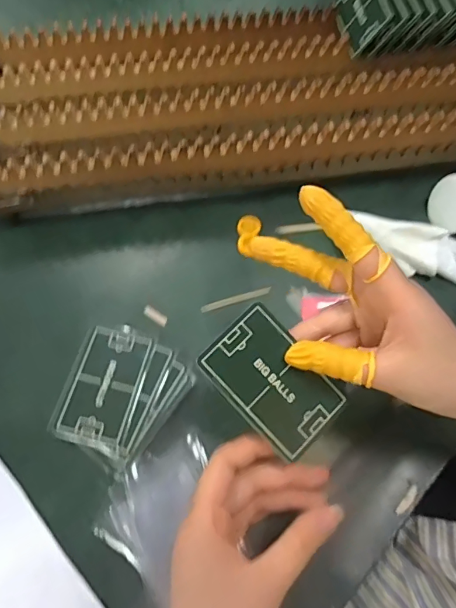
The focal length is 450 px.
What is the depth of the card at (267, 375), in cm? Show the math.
Edge pixels: (223, 332), (319, 433)
True size: about 8.5 cm
Apparent size = sqrt((319 - 223)^2 + (433 - 332)^2) = 139 px
Distance = focal length * true size / apparent size = 450 * 8.5 / 139 = 27.5 cm
